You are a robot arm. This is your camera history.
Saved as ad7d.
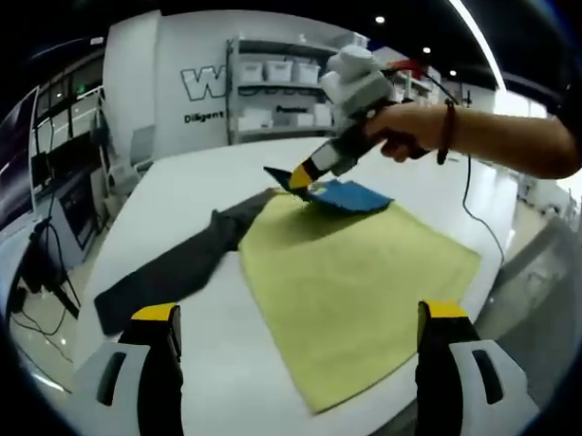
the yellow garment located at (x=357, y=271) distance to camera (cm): 25.6
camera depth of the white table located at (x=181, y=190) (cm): 50.4
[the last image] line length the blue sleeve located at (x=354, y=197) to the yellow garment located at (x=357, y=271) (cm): 22.8
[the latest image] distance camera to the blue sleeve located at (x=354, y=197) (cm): 44.3
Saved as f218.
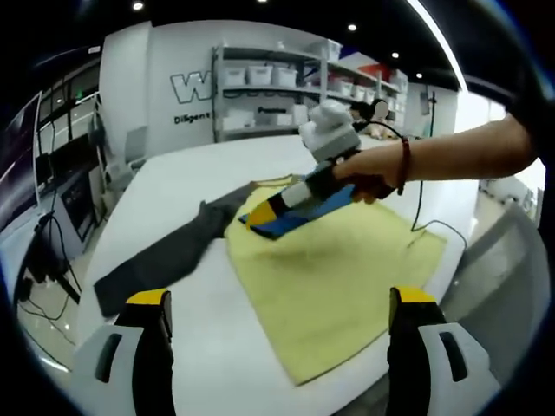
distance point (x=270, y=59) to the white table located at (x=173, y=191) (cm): 279.2
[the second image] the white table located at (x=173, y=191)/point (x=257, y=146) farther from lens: point (x=257, y=146)
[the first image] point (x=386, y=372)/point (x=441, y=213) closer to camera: point (x=386, y=372)
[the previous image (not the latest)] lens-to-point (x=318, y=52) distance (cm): 201.6
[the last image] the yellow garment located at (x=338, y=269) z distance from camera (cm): 23.7
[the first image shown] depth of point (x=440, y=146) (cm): 15.5
